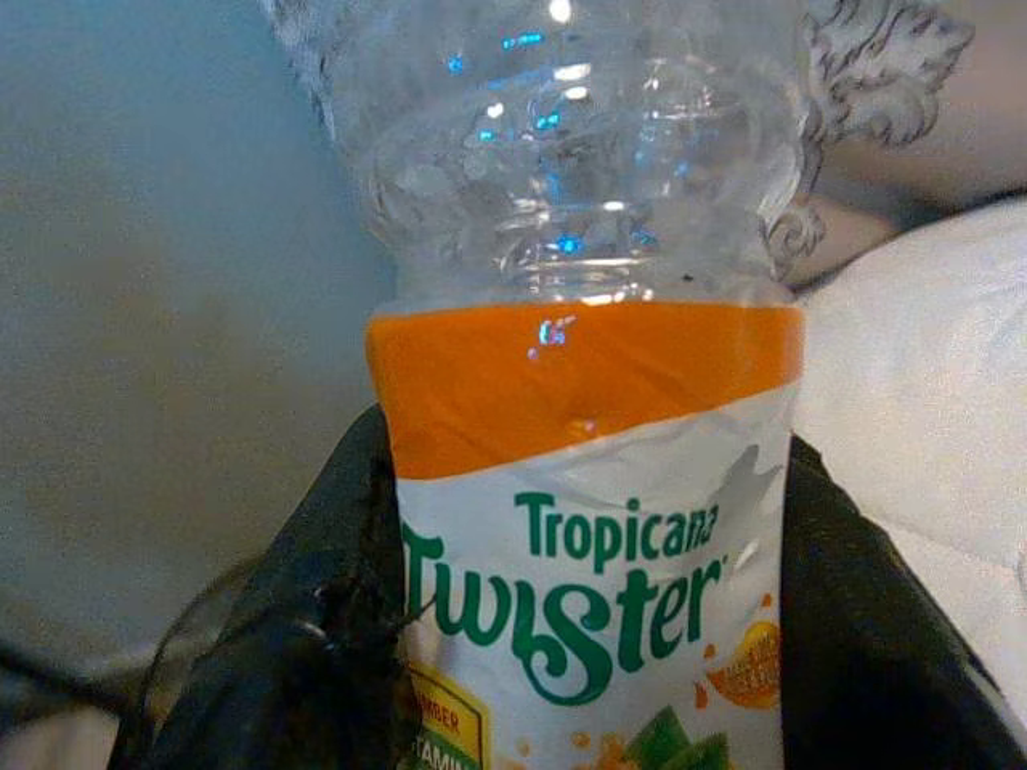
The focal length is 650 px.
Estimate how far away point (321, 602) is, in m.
0.056
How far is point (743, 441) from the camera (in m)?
0.062
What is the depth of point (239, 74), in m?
0.392
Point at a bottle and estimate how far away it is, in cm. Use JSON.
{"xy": [583, 613], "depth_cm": 5.8}
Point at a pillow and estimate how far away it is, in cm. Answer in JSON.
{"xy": [915, 385], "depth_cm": 20.6}
